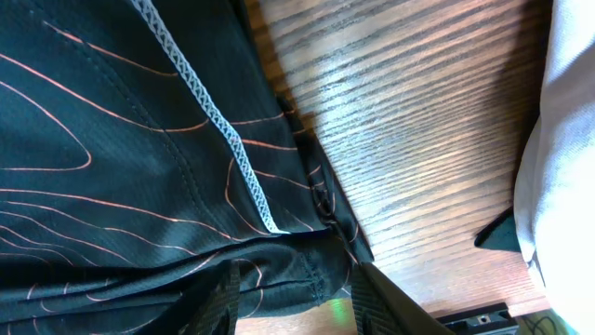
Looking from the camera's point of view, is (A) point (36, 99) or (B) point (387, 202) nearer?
(A) point (36, 99)

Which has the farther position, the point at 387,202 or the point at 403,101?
the point at 387,202

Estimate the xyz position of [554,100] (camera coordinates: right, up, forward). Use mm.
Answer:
(67, 17, 77)

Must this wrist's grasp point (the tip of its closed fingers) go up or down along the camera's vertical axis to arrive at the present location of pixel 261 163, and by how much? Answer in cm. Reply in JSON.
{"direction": "up", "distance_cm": 3.6}

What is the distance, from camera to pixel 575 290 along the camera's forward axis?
0.105 meters

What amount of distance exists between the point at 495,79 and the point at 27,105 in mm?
142

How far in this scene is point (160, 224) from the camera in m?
0.114

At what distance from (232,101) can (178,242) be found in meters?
0.066

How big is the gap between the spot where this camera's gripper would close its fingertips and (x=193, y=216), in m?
0.044

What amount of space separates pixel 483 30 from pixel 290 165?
7.0 cm

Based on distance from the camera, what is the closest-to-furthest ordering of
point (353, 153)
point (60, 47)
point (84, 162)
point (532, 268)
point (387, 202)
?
point (60, 47) < point (84, 162) < point (353, 153) < point (387, 202) < point (532, 268)

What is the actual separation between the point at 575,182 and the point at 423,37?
0.179 ft

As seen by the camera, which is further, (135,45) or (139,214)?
(139,214)

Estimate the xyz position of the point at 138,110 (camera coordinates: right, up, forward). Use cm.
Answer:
(-4.4, 1.6, 8.5)

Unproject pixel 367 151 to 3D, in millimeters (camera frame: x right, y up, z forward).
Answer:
(28, 6, 117)

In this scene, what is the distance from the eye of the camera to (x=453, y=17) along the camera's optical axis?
0.273ft

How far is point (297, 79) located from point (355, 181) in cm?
5.5

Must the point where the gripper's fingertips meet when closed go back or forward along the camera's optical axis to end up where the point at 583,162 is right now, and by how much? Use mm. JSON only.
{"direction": "back", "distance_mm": 22}

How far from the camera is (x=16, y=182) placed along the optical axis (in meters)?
0.099

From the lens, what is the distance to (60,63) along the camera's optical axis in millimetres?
75

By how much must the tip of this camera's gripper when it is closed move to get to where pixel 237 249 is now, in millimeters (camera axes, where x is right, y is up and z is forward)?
(-24, 0, 32)

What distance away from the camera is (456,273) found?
20.9cm

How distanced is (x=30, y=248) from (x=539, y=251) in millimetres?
189

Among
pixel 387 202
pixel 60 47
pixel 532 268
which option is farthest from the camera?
pixel 532 268

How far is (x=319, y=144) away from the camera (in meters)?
0.110

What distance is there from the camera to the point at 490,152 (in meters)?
0.124

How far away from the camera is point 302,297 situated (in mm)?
143
